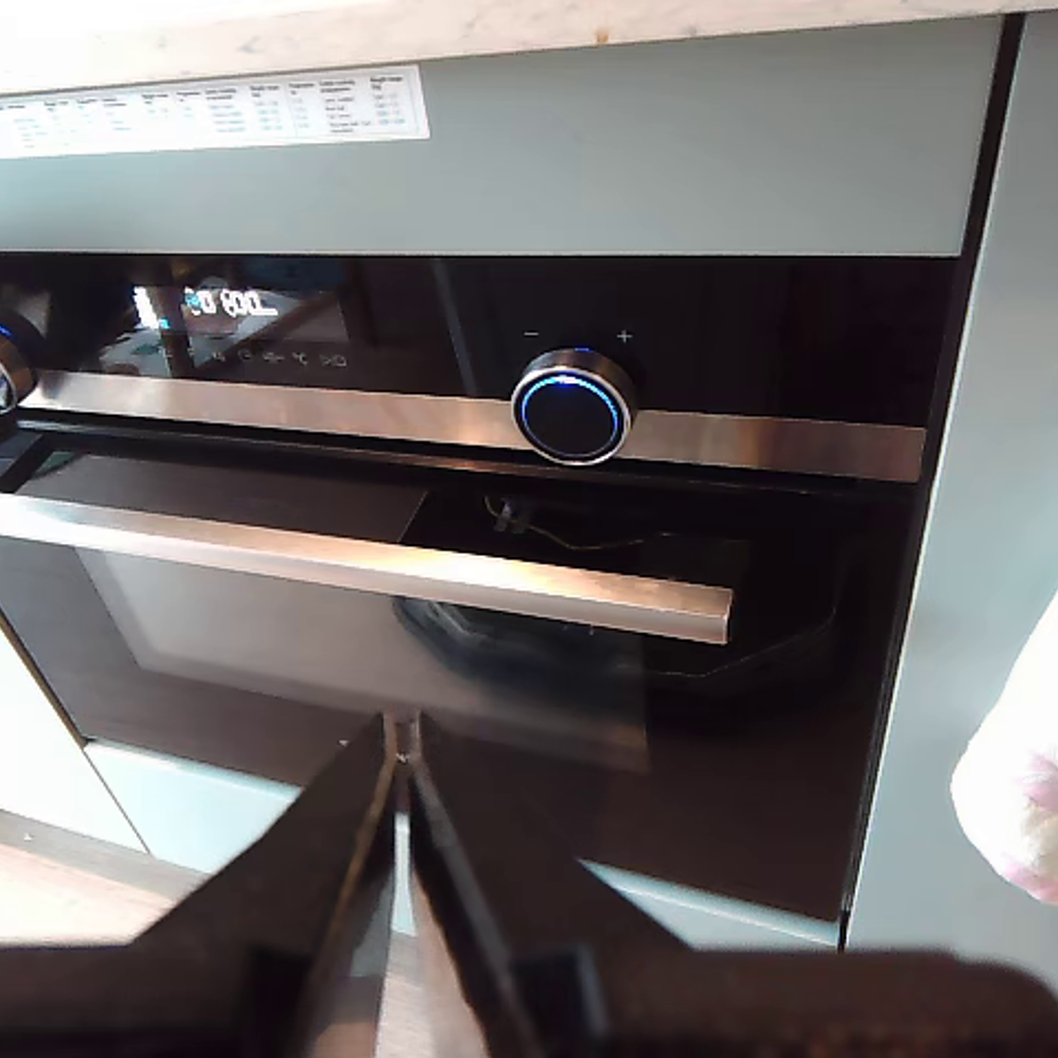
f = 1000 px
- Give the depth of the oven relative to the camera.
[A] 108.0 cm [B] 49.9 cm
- B
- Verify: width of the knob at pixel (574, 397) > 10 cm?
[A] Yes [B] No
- B
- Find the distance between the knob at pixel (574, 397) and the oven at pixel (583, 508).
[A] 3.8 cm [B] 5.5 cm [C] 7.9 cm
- C
